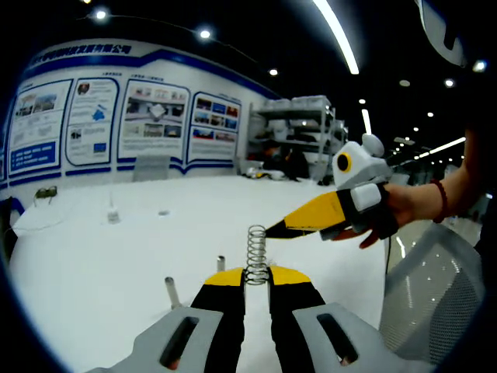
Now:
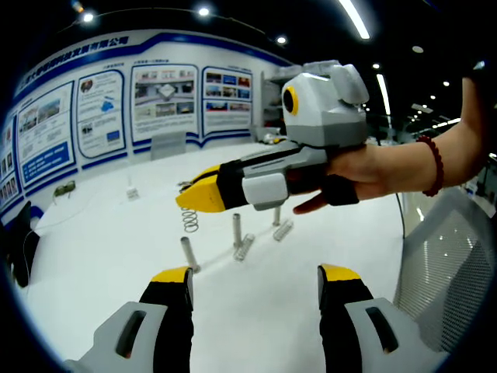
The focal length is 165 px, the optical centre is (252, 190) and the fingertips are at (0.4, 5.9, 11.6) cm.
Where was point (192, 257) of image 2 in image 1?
[176, 297]
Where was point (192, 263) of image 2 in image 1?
[175, 302]
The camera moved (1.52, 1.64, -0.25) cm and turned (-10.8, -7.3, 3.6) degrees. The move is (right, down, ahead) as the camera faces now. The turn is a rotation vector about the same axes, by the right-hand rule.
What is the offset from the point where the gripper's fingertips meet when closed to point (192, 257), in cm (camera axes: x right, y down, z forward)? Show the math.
Same point in image 1: (176, 297)
Lens distortion: too large to triangulate
Depth ≈ 19.0 cm
Right of the camera ≈ -7.8 cm
Down from the camera ≈ 8.7 cm
From the fingertips = (right, down, depth) − fingertips = (-7.8, 8.7, 19.0) − (0.4, 5.9, 11.6) = (-8.2, 2.8, 7.4) cm
Between the fingers? no
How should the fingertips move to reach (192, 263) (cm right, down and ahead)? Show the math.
Same point in image 1: (175, 302)
Lens distortion: too large to triangulate
Depth ≈ 19.2 cm
Right of the camera ≈ -7.9 cm
Down from the camera ≈ 9.6 cm
From the fingertips = (right, down, depth) − fingertips = (-7.9, 9.6, 19.2) − (0.4, 5.9, 11.6) = (-8.3, 3.7, 7.6) cm
Between the fingers? no
